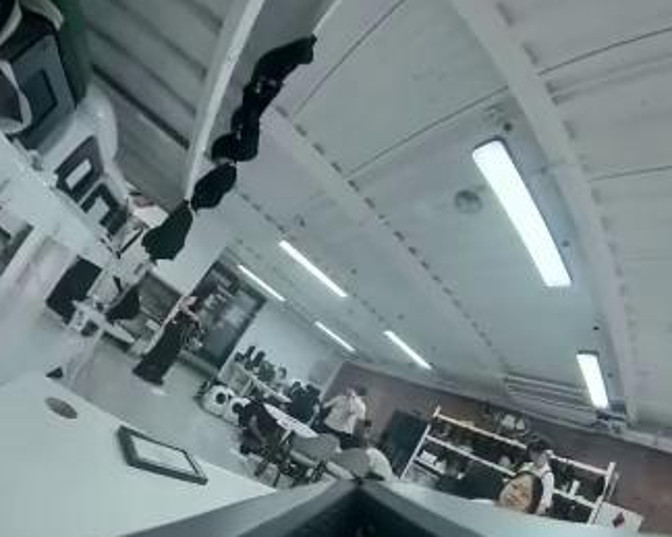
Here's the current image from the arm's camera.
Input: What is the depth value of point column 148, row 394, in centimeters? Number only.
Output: 311
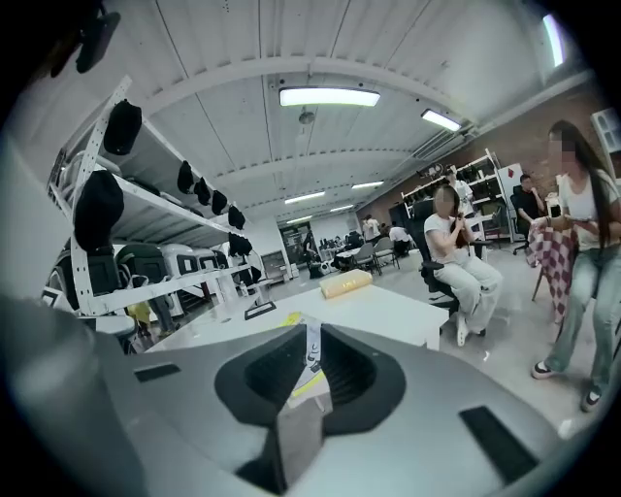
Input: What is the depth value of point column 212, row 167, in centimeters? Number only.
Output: 206
